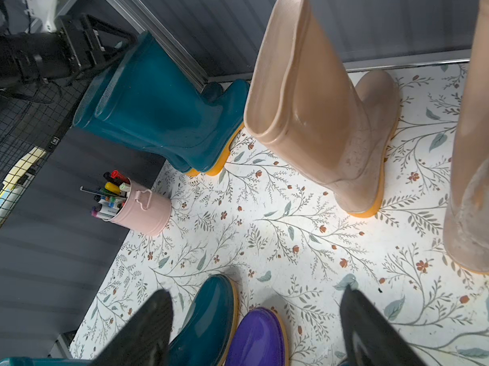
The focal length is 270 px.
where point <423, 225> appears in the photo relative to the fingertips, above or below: above
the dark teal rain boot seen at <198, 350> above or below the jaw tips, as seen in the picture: below
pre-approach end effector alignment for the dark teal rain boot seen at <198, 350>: 9.0cm left, then 32.3cm down
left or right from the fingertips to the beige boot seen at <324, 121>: right
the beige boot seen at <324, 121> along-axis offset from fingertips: 18.1cm
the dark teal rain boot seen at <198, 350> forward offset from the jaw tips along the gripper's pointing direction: 16.4cm
